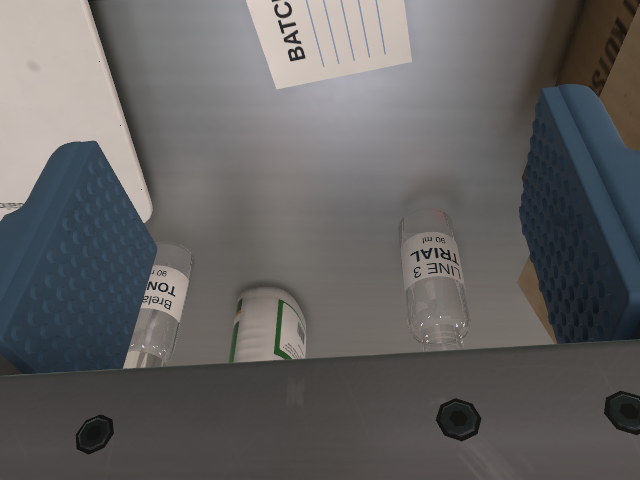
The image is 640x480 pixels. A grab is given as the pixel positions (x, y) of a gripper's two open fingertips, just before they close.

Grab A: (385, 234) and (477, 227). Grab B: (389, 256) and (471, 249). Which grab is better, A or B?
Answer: B

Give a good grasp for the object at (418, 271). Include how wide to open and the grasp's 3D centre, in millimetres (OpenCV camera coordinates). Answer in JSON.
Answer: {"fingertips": [[386, 253], [475, 248]], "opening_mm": 56, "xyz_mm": [71, 7, 355]}

